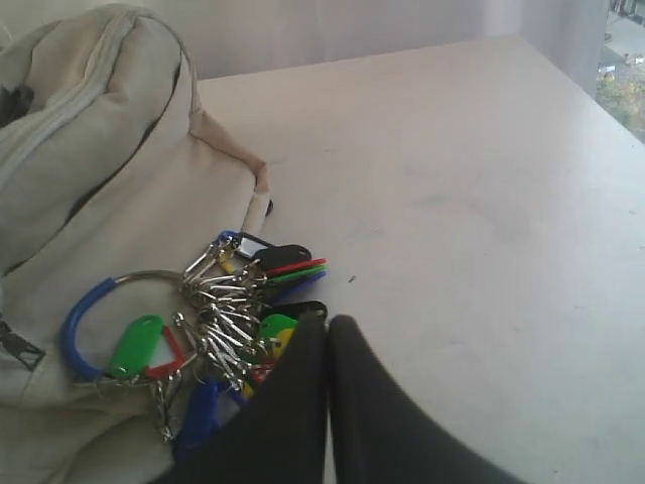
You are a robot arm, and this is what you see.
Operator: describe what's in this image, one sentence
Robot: A beige fabric bag and a big ring loaded with metal clips and colorful tags sit on a pale, smooth surface, with dark gripper fingers at the bottom edge.
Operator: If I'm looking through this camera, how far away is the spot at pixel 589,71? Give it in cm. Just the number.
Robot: 79.0
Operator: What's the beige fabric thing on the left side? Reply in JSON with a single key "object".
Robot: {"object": "bag"}
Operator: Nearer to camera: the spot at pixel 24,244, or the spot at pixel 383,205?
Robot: spot at pixel 24,244
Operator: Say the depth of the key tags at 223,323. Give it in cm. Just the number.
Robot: 30.7
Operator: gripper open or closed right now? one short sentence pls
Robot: The gripper looks closed.
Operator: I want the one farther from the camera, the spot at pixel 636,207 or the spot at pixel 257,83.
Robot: spot at pixel 257,83
